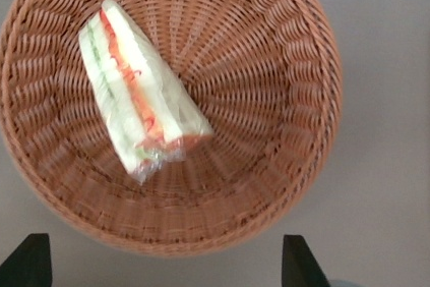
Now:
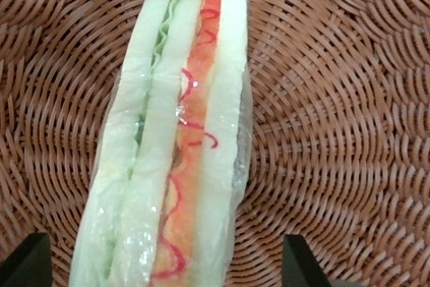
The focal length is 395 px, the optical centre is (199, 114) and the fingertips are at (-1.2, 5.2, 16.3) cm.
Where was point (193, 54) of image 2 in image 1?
[109, 47]
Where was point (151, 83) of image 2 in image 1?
[103, 72]
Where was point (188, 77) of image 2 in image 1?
[114, 58]
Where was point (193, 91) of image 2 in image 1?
[119, 60]
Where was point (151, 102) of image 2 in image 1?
[107, 78]
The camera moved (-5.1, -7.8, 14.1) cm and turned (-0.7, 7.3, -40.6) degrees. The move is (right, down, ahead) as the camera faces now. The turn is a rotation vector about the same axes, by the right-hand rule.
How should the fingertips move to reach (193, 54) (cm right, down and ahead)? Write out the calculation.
In image 1: (109, 47)
Lens distortion: small
Corrected for the turn = (109, 47) rotated by (0.7, -7.3, 40.6) degrees = (128, -21)
Parallax in y = -21 - 54 = -75 px
Pixels from centre = -21 - 114 = -135 px
Depth = (focal length * move down - pixels from centre * move ahead) / parallax = (395 * (-7.8) - (-135) * 14.1) / (-75) = (-3081 - (-1903.5)) / (-75) = -1177.5 / (-75) = 15.7 cm
Right of the camera = (x - centre x) * depth / focal length = (193 - 199) * 15.7 / 395 = -0.2 cm
Down from the camera = (y - centre y) * depth / focal length = (54 - 114) * 15.7 / 395 = -2.4 cm
Offset = (right, down, depth) - fingertips = (-0.2, -2.4, 15.7) - (-1.2, 5.2, 16.3) = (1.0, -7.6, -0.6) cm
Would the fingertips close on that exact spot? no
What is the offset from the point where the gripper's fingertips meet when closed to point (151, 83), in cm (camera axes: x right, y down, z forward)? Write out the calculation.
In image 1: (103, 72)
Lens distortion: small
Corrected for the turn = (103, 72) rotated by (0.7, -7.3, 40.6) degrees = (107, -6)
Parallax in y = -6 - 83 = -89 px
Pixels from centre = -6 - 114 = -120 px
Depth = (focal length * move down - pixels from centre * move ahead) / parallax = (395 * (-7.8) - (-120) * 14.1) / (-89) = (-3081 - (-1692)) / (-89) = -1389 / (-89) = 15.6 cm
Right of the camera = (x - centre x) * depth / focal length = (151 - 199) * 15.6 / 395 = -1.9 cm
Down from the camera = (y - centre y) * depth / focal length = (83 - 114) * 15.6 / 395 = -1.2 cm
Offset = (right, down, depth) - fingertips = (-1.9, -1.2, 15.6) - (-1.2, 5.2, 16.3) = (-0.7, -6.4, -0.7) cm
Would the fingertips close on that exact spot? no
